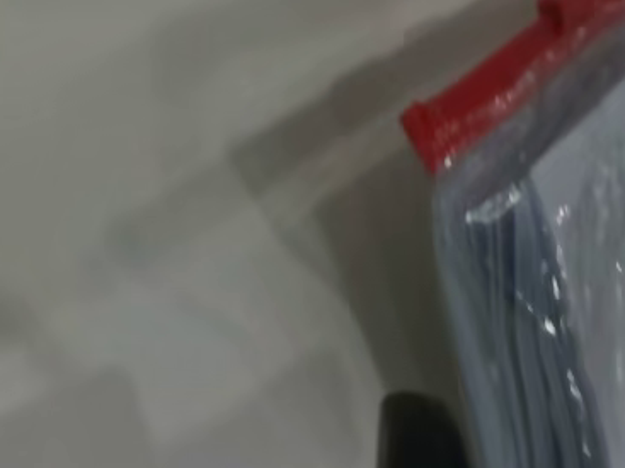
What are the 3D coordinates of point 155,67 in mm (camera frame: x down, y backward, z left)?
(-30, -184, 28)

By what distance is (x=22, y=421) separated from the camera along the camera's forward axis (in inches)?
6.42

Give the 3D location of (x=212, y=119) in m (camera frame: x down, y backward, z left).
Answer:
(-0.021, -0.190, 0.018)

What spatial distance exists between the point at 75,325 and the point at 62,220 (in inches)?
0.69

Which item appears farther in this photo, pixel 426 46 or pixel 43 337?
pixel 426 46

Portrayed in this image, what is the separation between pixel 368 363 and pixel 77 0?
0.292 feet

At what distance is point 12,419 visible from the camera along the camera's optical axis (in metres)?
0.162

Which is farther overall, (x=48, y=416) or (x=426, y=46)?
(x=426, y=46)

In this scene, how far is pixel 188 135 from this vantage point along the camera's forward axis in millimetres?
187

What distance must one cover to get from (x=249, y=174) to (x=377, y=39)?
45 mm

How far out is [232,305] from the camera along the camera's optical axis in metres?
0.189

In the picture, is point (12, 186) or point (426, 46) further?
point (426, 46)

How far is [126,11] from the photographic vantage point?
18.1 centimetres

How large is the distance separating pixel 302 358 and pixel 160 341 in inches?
1.22

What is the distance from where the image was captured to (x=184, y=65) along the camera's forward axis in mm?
187

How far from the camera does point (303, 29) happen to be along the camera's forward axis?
20.5cm

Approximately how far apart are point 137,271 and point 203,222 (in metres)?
0.016

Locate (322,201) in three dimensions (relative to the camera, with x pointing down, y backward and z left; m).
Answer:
(-0.006, -0.205, -0.002)

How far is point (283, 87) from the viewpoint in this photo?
0.659 ft

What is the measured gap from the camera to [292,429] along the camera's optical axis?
0.639 feet
